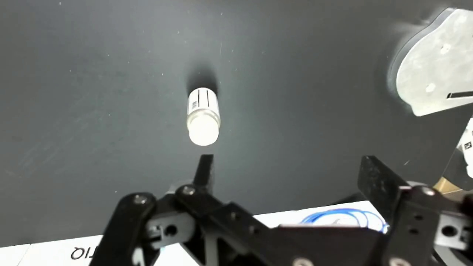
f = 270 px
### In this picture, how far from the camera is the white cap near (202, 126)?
15in

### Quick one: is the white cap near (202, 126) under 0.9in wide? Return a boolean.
false

